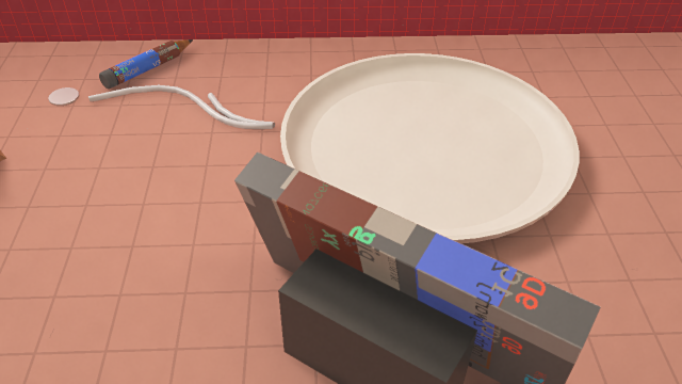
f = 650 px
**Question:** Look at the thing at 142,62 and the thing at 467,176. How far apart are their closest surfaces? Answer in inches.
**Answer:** Approximately 5.1 in.

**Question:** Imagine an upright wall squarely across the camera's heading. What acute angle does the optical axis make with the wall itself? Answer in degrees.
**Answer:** Approximately 47°.

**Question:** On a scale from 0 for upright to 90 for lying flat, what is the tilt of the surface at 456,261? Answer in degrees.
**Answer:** Approximately 75°.

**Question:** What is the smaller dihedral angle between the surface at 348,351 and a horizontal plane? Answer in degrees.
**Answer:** Approximately 90°.

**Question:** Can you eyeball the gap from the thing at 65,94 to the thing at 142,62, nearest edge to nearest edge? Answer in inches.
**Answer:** Approximately 0.8 in.

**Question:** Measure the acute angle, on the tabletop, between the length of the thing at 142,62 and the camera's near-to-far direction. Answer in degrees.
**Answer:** Approximately 43°.

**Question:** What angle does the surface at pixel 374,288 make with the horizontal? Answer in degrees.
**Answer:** Approximately 0°.

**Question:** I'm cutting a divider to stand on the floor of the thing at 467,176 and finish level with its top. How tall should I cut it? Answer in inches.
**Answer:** Approximately 0.5 in.

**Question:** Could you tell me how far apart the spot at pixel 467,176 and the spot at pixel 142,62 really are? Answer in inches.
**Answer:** Approximately 11.2 in.

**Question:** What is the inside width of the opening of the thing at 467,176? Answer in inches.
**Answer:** Approximately 8.0 in.

